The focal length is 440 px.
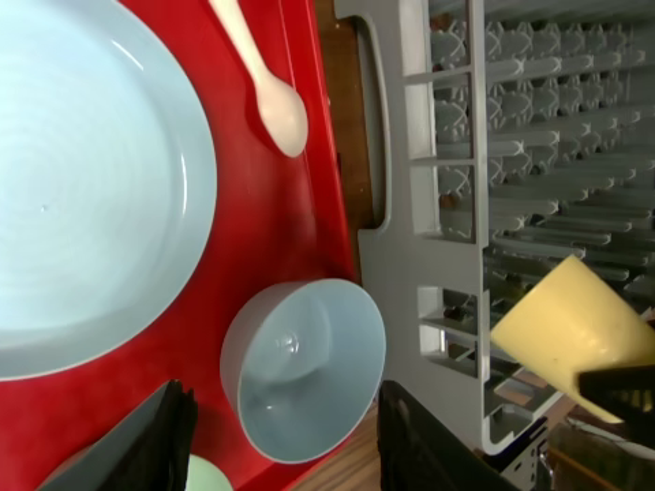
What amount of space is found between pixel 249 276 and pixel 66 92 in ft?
0.49

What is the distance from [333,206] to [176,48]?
5.58 inches

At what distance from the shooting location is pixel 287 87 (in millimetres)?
280

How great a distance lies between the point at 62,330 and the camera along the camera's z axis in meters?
0.21

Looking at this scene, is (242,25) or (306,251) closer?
(242,25)

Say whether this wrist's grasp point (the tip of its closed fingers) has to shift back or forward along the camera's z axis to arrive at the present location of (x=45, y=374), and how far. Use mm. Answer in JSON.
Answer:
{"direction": "forward", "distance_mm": 104}

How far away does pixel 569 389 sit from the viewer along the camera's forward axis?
27.9 centimetres

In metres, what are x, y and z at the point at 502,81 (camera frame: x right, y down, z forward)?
(0.161, -0.152, 0.424)

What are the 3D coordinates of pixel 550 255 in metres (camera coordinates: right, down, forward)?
(0.201, 0.009, 0.420)

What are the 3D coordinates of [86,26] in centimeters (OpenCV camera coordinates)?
(-11.5, -10.5, 20.1)

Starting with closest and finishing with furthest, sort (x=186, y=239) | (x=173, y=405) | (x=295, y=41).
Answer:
(x=173, y=405) < (x=186, y=239) < (x=295, y=41)

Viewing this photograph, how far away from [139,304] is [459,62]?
0.23 metres

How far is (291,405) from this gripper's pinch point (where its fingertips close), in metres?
0.24

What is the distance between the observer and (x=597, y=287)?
282 millimetres

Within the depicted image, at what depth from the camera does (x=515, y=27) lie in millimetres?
428

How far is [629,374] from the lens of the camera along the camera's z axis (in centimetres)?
24.9

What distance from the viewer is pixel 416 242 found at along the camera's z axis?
12.33 inches

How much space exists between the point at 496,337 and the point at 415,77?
0.17 meters

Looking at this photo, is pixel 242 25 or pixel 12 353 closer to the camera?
pixel 12 353

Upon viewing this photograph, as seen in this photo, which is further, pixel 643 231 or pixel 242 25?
pixel 643 231

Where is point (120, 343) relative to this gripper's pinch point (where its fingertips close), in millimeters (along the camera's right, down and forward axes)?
(-98, 17, 126)

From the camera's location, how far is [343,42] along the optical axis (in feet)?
1.02

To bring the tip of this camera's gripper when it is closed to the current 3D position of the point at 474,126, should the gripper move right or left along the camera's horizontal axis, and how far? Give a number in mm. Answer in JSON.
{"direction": "right", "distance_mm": 93}

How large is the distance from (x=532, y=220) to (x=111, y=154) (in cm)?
44.3

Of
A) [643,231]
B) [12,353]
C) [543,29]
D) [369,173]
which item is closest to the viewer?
[12,353]

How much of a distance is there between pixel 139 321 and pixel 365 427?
0.24 metres

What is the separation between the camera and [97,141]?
0.22 meters
